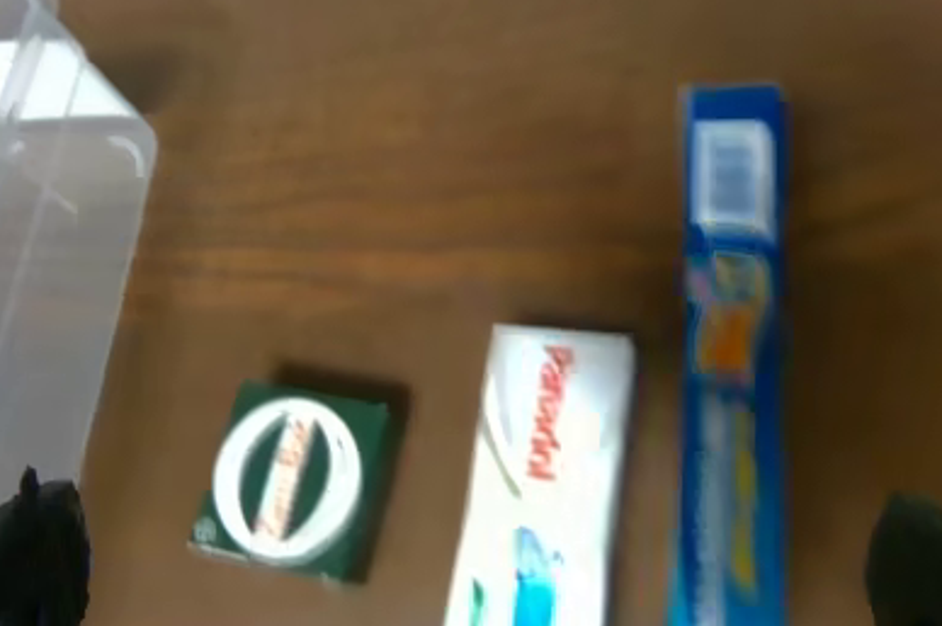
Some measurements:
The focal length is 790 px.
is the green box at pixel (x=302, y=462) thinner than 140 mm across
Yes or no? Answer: Yes
